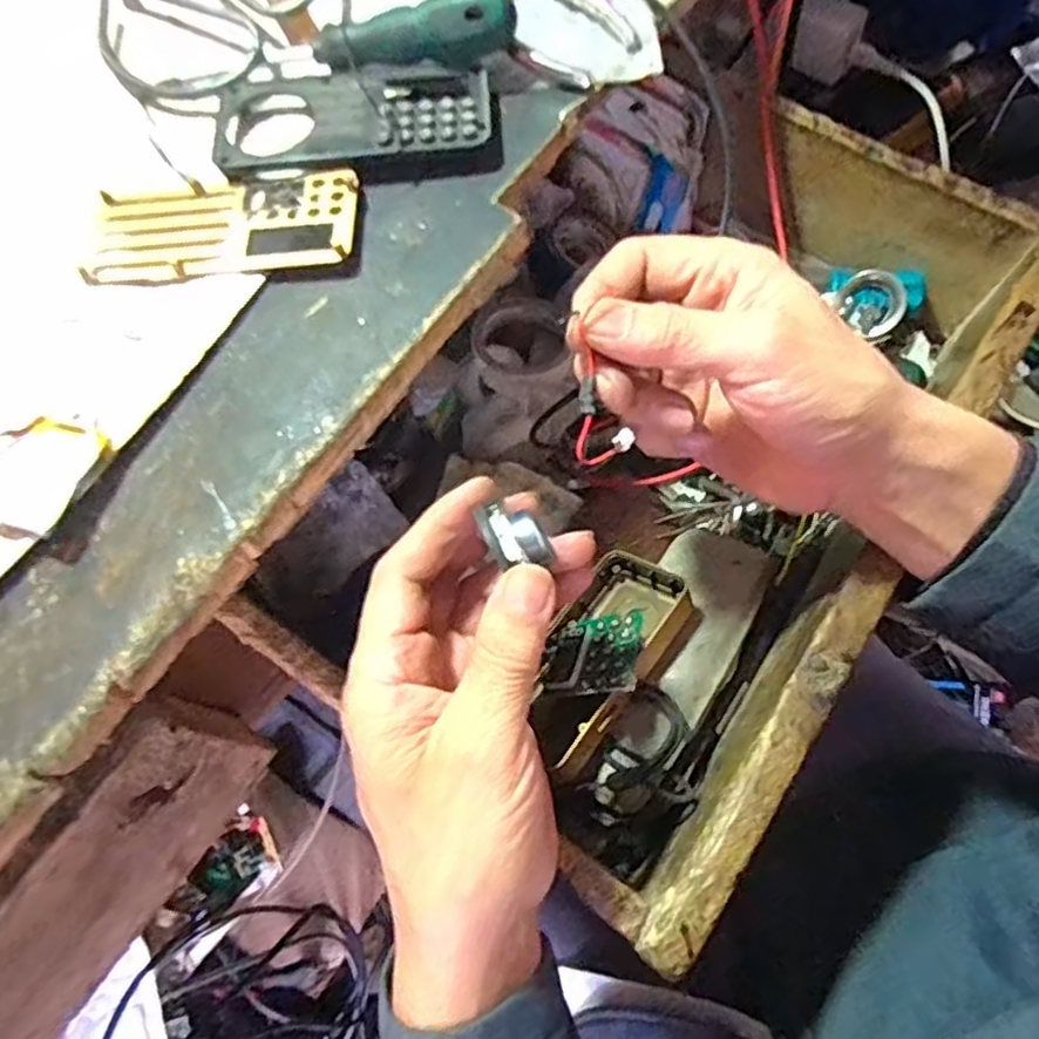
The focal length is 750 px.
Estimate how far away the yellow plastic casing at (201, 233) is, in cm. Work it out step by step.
Edge pixels: (87, 244), (359, 215)
Actual span ≈ 10.4 cm
Span in pixels = √((359 - 87)² + (244 - 215)²) = 274 px
Distance from the camera = focal length · actual span / span in pixels = 750 · 10.4 / 274 = 28.5 cm
